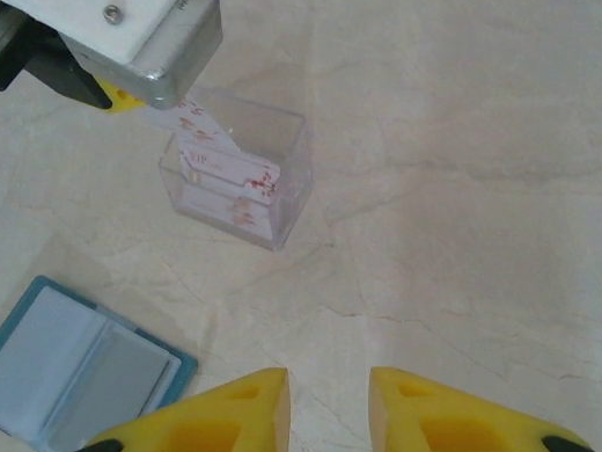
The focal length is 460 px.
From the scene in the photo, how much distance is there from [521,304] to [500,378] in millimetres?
50

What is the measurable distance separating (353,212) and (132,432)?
29.1cm

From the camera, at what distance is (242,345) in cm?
32.7

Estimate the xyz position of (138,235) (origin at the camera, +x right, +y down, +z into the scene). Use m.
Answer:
(-0.135, 0.008, 0.384)

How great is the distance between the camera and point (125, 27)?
143 millimetres

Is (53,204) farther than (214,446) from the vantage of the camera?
Yes

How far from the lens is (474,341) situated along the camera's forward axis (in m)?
0.29

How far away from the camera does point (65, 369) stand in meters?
0.33

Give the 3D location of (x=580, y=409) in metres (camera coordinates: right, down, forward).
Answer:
(0.167, 0.109, 0.263)

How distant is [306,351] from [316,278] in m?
0.05

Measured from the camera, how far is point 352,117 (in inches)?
15.09

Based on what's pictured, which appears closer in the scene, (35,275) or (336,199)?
(336,199)

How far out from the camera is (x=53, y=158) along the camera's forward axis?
0.44 m

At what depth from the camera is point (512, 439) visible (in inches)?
2.40

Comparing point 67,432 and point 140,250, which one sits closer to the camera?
point 67,432

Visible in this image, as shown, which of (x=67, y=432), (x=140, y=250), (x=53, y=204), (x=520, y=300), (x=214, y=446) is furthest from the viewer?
(x=53, y=204)

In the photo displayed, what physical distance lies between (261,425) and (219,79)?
411mm

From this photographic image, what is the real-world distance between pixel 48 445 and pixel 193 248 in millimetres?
167

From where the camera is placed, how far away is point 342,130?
38.0 cm

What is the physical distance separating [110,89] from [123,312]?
0.20 m

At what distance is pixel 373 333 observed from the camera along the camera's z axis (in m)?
0.31

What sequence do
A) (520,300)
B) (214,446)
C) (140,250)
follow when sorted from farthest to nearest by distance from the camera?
(140,250), (520,300), (214,446)

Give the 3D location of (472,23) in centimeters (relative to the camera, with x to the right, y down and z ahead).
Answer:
(15.4, -18.0, 39.5)
